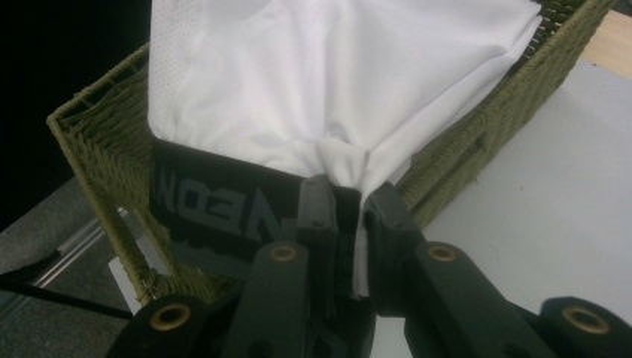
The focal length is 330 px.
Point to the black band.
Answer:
[224, 209]

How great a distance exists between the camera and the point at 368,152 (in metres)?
0.11

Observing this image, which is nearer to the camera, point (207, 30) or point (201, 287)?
point (207, 30)

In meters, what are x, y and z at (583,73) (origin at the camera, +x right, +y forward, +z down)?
(0.267, 0.321, -0.105)

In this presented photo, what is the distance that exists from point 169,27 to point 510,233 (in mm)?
295

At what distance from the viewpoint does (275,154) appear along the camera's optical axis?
0.14 m

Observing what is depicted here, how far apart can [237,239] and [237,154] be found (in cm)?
3.7

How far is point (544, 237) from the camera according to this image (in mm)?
267

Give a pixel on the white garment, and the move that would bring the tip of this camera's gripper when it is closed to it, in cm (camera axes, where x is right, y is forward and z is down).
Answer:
(349, 167), offset (0.3, 0.0, -1.0)

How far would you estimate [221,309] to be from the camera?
0.207ft

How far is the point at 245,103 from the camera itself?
15.8 cm

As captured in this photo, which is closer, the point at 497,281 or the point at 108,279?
the point at 497,281

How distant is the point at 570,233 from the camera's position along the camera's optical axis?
26.4 cm

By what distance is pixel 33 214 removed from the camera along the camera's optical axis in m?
1.20

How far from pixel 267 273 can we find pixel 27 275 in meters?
1.47

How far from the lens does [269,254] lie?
7.0cm

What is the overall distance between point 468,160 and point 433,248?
0.598 feet

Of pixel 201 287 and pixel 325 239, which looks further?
pixel 201 287

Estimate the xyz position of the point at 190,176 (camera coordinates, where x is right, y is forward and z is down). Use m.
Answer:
(-0.054, 0.141, -0.001)
